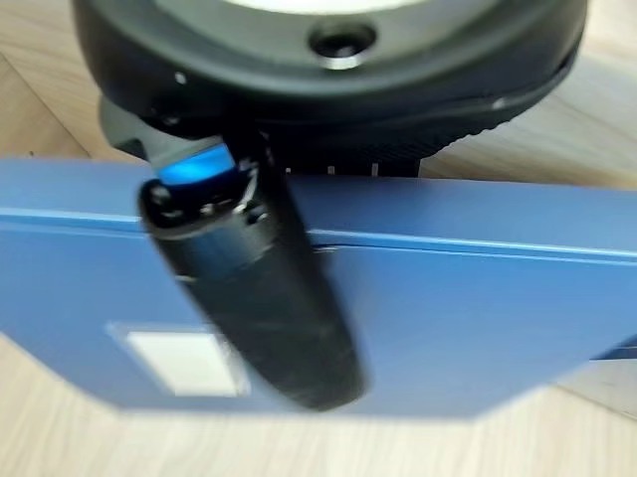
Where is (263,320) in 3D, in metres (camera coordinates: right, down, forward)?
(-0.012, 0.016, 0.065)

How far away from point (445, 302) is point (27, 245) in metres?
0.145

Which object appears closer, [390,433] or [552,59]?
[552,59]

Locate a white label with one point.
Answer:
[184,359]

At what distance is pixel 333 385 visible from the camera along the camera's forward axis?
8.8 cm

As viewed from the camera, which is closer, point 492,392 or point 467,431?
point 492,392

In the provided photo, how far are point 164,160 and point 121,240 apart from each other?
0.181 feet

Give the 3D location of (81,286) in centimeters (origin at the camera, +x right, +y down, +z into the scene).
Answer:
(-9.0, 1.5, 11.4)

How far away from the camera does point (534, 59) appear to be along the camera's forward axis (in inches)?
1.83

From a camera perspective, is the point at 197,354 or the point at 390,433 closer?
the point at 197,354

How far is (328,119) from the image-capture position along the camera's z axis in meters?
0.053

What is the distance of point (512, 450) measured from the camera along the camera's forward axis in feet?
0.765

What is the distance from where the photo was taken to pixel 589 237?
0.089m

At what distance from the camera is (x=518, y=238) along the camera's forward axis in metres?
0.088

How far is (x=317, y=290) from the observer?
0.067m

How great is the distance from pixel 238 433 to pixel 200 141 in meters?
0.245

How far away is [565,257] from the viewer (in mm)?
88

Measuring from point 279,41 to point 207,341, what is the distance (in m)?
0.129
